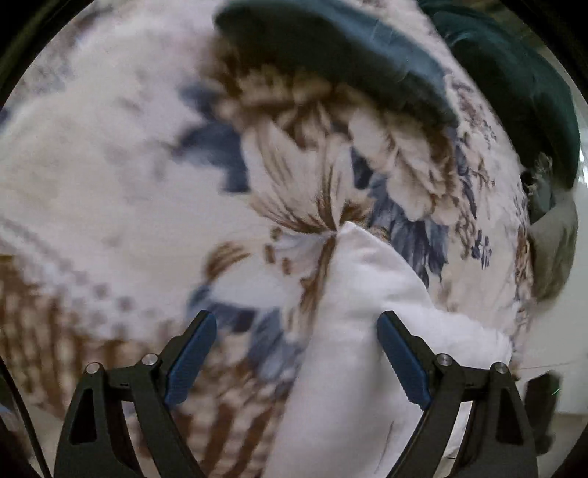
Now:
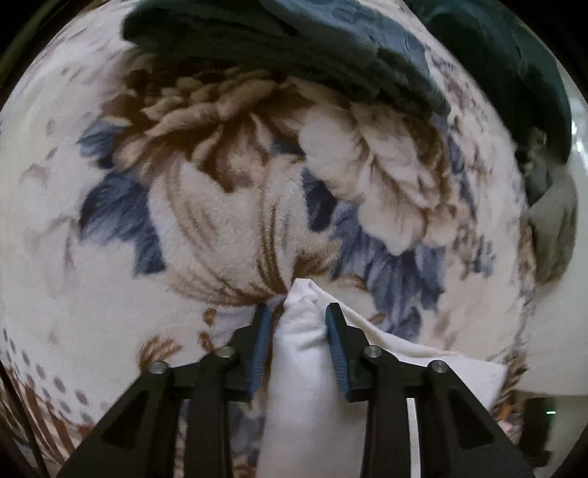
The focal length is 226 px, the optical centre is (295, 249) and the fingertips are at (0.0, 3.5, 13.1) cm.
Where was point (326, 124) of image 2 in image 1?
[367, 120]
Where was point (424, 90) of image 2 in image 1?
[440, 106]
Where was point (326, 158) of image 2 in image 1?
[366, 142]
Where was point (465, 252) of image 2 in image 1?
[465, 236]
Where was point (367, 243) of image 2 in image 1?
[391, 206]
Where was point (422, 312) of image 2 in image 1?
[429, 273]
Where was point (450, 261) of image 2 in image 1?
[452, 239]
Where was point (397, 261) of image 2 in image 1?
[412, 226]
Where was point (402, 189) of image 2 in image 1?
[417, 175]
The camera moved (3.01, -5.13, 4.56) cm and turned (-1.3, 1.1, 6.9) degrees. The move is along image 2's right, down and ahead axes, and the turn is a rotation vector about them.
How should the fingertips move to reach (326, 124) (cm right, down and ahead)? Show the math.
Same point in image 1: (367, 120)
Lens distortion: too large to triangulate
Depth by eye: about 14.9 cm
Right of the camera: about 2.3 cm
Down from the camera: about -9.3 cm
Offset = (right, down, depth) - fingertips = (2.3, -9.3, 14.9) - (0.0, 3.5, 13.1) = (2.3, -12.8, 1.8) cm
Is that point where the fingertips would close? no
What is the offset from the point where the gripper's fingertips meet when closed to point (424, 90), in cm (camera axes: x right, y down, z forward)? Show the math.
Same point in image 1: (440, 106)
Lens distortion: too large to triangulate
Depth by eye: about 14.0 cm
Right of the camera: about 11.5 cm
Down from the camera: about -14.2 cm
Offset = (right, down, depth) - fingertips = (11.5, -14.2, 14.0) - (0.0, 3.5, 13.1) = (11.5, -17.7, 0.9) cm
Is that point where the fingertips would close? no
